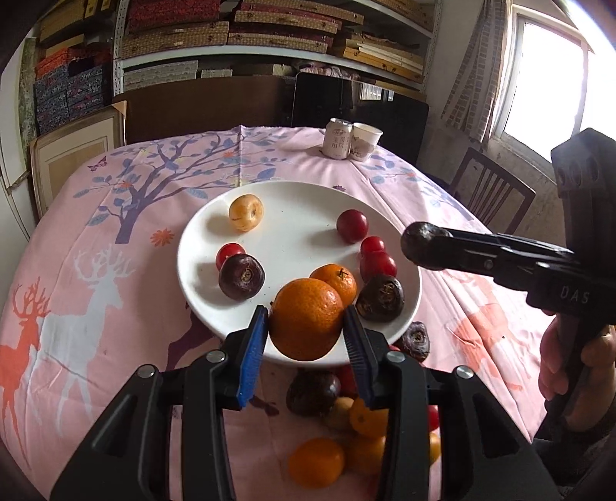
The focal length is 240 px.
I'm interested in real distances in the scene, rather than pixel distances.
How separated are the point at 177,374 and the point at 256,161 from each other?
0.451m

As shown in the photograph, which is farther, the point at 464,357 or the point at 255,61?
the point at 255,61

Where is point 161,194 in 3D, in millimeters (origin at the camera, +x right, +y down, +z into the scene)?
(-233, -96, 325)

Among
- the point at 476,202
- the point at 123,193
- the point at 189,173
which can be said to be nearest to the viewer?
the point at 123,193

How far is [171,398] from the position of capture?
61 mm

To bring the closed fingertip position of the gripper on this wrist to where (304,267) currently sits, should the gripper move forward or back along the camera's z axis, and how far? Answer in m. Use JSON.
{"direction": "forward", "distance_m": 0.127}

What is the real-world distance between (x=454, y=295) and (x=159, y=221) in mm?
412

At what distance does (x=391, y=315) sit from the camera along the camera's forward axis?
0.203 metres

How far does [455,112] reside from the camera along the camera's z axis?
3.635 feet

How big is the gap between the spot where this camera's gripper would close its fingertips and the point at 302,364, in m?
0.046

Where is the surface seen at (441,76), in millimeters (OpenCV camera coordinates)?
(965, -1251, 1111)

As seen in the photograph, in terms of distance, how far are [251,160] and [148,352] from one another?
16.00 inches

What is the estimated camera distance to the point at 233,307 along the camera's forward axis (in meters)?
0.202

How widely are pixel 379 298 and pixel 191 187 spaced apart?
1.083 feet

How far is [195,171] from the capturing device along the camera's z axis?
40.1cm

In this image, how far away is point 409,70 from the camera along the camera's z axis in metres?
1.098

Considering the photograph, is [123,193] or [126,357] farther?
[123,193]

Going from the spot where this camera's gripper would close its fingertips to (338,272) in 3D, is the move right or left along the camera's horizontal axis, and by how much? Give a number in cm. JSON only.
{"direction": "right", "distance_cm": 2.9}

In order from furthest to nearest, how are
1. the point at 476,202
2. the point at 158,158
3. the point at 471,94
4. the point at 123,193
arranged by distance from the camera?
the point at 471,94 → the point at 476,202 → the point at 158,158 → the point at 123,193

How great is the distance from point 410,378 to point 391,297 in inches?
5.75

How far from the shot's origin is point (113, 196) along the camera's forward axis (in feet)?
1.009

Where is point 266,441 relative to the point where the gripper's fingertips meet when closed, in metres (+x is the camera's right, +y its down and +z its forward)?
(-0.028, 0.103, 0.002)

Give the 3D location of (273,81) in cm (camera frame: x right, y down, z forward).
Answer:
(-16.1, -86.7, 95.9)

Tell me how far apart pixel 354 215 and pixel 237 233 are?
0.467 ft

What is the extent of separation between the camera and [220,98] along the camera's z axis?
0.925 meters

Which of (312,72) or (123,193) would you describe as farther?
(312,72)

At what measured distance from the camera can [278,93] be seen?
3.313 ft
